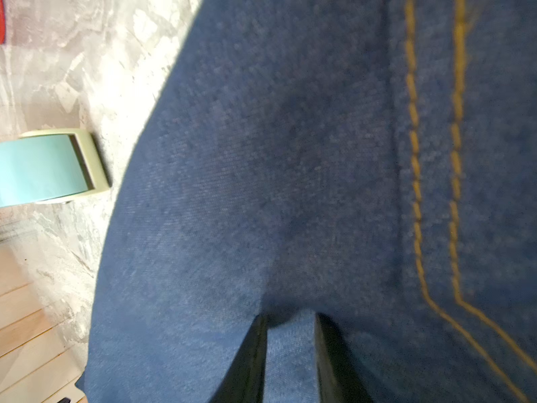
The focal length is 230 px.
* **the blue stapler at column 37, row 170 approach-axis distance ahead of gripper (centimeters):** 5.9
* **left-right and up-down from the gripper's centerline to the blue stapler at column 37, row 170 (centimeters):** left 15.0; up 4.4
